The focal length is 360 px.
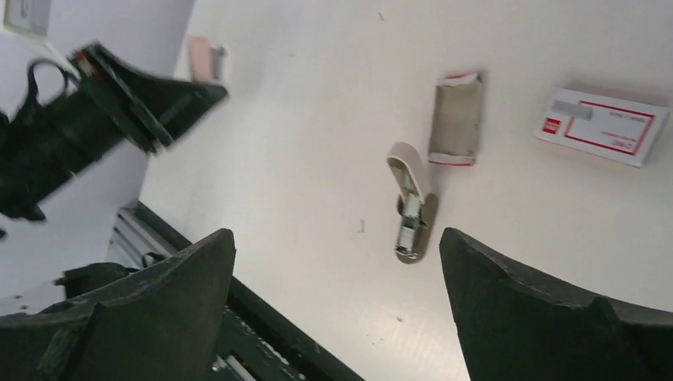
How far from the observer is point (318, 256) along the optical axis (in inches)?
15.59

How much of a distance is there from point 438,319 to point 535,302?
0.245 meters

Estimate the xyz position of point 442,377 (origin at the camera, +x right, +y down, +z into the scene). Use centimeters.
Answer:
(8.7, 15.3, 29.4)

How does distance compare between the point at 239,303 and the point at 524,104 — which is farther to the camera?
the point at 239,303

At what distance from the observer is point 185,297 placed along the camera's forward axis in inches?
3.92

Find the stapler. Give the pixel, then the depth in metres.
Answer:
[409,206], 0.312 metres

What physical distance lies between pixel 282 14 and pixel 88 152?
318 mm

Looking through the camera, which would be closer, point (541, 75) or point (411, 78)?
point (541, 75)

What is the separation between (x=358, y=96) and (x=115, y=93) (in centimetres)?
22.6

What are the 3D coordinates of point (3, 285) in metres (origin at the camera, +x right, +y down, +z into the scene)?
(-0.593, 0.169, 0.647)

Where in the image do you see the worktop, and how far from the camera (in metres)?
(318,83), 0.433 metres

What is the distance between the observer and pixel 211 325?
0.395 feet

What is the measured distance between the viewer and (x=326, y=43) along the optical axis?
0.434 metres

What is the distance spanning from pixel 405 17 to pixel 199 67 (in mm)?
210

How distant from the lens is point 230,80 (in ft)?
1.824

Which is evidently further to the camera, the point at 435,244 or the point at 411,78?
the point at 411,78

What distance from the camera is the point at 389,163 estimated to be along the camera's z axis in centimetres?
28.2

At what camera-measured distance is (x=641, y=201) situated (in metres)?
0.229

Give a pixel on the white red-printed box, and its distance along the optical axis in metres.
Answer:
[603,126], 0.236 metres

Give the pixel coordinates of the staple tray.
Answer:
(455,121)

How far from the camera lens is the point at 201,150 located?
0.580 m
